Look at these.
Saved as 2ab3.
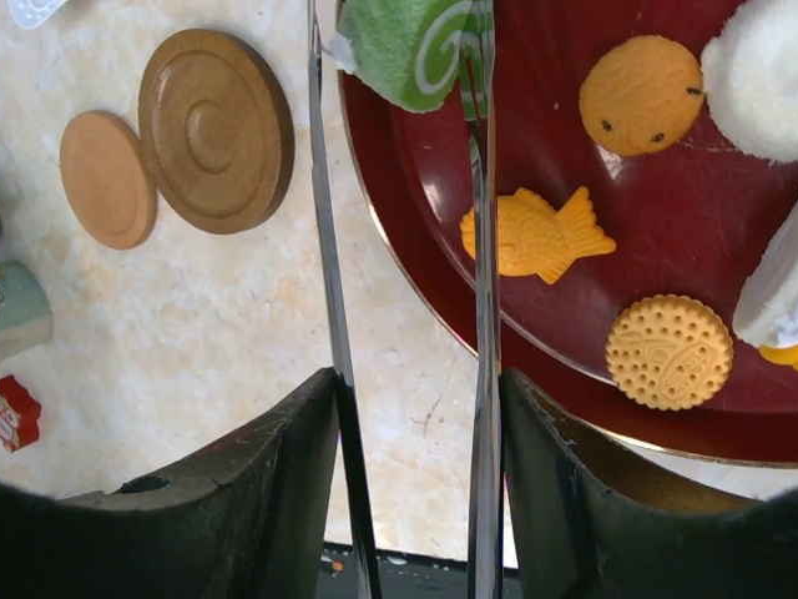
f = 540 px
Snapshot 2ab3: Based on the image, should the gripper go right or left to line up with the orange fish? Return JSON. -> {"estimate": "right"}
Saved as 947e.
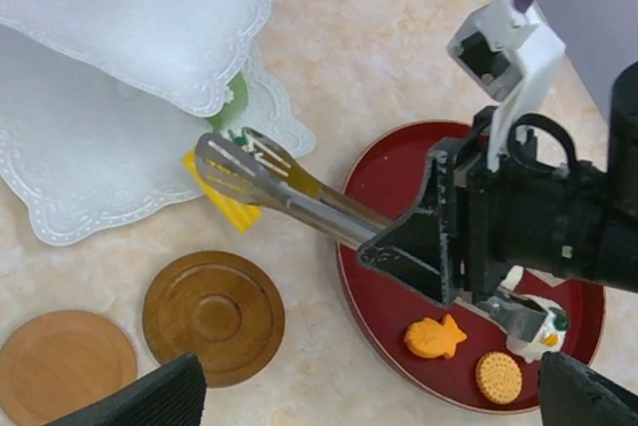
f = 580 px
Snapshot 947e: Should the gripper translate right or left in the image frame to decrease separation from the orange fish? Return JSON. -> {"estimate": "right"}
